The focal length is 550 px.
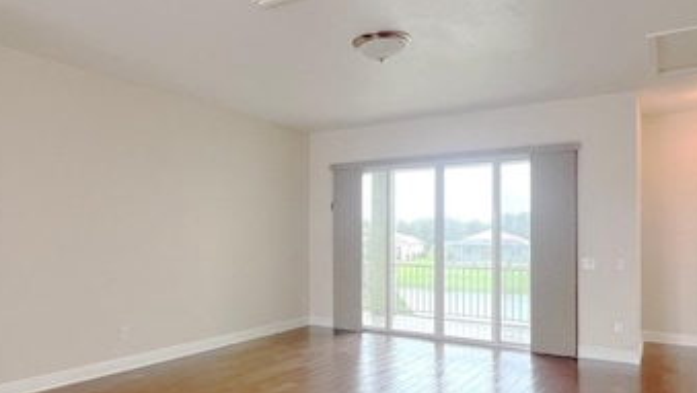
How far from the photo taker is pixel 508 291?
6686mm

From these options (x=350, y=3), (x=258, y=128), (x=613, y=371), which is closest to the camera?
(x=350, y=3)

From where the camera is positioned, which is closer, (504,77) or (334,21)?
(334,21)

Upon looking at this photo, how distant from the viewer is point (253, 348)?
6192mm

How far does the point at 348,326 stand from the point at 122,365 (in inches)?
133

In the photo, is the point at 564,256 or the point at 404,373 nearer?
the point at 404,373

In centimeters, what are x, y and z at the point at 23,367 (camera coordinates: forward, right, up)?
(414, -270, -141)

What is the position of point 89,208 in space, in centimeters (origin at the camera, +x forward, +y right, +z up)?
(479, -240, -12)

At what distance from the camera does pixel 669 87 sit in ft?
19.7

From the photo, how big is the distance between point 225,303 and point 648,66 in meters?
4.86

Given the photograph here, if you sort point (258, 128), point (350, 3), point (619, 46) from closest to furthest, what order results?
point (350, 3)
point (619, 46)
point (258, 128)

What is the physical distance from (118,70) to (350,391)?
352 cm

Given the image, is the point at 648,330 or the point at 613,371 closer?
the point at 613,371

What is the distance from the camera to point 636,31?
4332 mm

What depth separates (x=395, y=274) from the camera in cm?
749

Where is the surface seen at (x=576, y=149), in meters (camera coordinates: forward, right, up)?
(6.34, 2.42, 0.48)

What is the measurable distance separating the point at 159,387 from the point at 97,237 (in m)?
1.51

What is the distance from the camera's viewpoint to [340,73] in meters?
5.12

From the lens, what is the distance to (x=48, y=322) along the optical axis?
4367mm

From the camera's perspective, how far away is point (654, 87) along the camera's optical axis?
5.97 m

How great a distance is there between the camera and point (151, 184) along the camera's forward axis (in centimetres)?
546

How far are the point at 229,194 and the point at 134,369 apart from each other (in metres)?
2.37

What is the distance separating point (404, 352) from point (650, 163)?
12.9 ft
